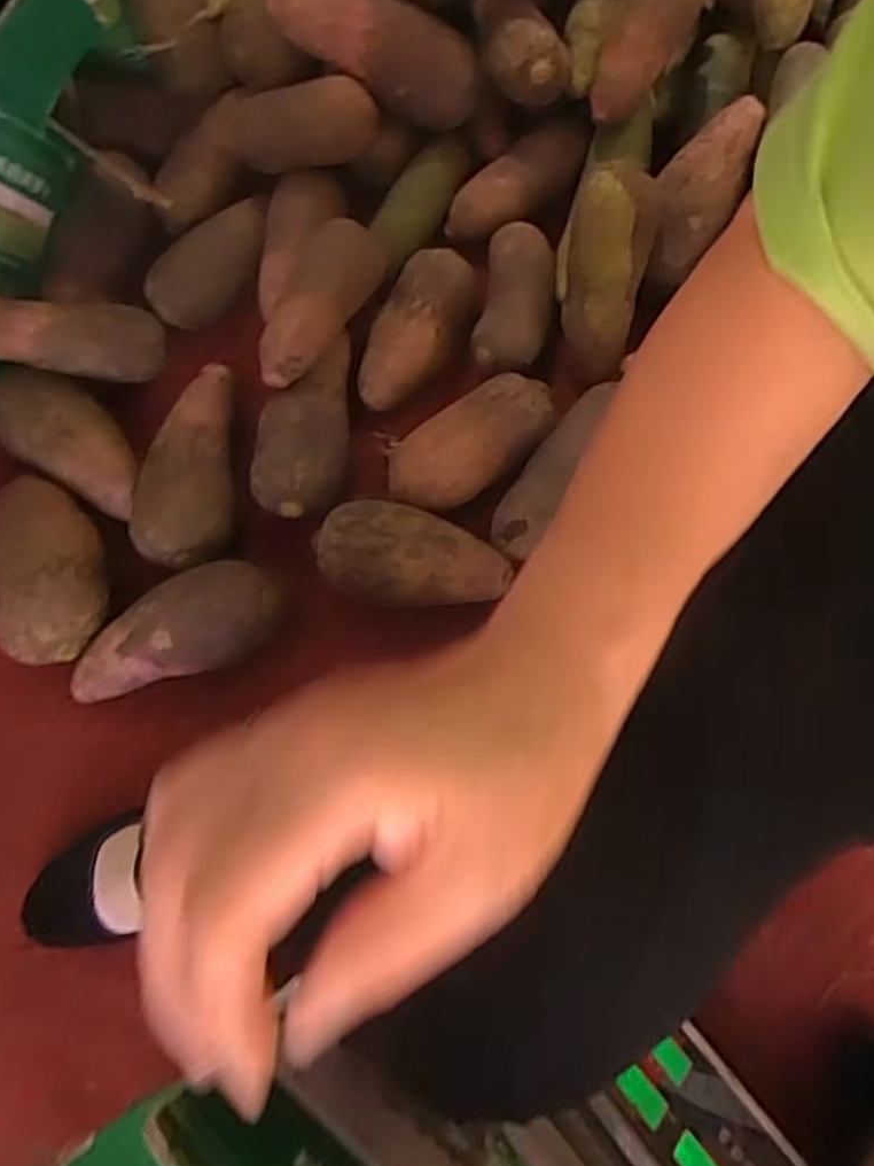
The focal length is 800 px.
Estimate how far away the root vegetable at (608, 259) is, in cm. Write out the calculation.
Edge pixels: (626, 164), (578, 374)
Actual size ≈ 17.9 cm
Size in the image = √((626 − 578)² + (374 − 164)²) = 215 px
Depth = focal length × actual size ÷ size in the image = 800 × 17.9 ÷ 215 = 66.6 cm
